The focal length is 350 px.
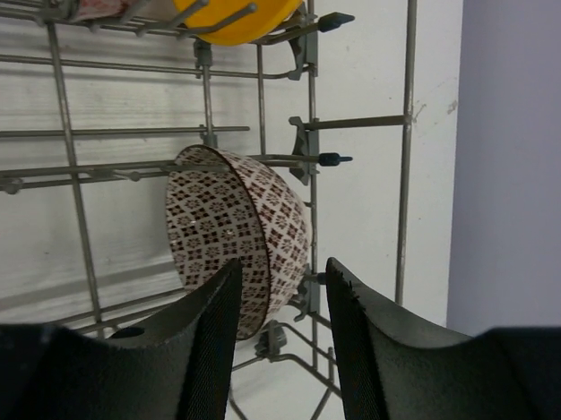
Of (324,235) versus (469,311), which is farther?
(469,311)

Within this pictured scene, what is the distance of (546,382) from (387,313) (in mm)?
58

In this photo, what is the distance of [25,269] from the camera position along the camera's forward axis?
213mm

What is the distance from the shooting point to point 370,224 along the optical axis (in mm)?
401

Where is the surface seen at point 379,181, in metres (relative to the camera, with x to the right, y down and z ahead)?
(0.113, -0.033, 0.401)

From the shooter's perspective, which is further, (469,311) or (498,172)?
(469,311)

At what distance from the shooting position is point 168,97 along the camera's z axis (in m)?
0.262

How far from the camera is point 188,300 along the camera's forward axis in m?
0.100

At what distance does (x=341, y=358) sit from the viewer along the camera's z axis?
0.348ft

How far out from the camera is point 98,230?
0.233 meters

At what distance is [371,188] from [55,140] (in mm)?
298

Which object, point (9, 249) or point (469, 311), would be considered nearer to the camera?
point (9, 249)

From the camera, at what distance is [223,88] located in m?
0.284

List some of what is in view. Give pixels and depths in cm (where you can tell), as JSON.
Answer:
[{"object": "brown-patterned bowl", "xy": [245, 220]}, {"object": "orange-yellow bowl", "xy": [236, 19], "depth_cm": 19.2}]

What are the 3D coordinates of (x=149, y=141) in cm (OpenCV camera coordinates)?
(-9.5, -5.0, 25.6)

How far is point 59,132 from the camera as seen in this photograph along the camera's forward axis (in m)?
0.216

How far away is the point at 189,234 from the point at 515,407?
0.203 m

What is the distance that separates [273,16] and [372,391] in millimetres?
186
